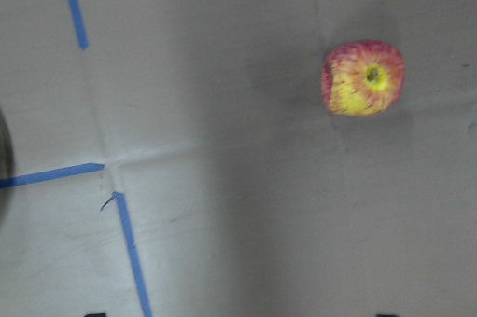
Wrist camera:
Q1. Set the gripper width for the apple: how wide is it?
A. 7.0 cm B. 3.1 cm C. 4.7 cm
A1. A.

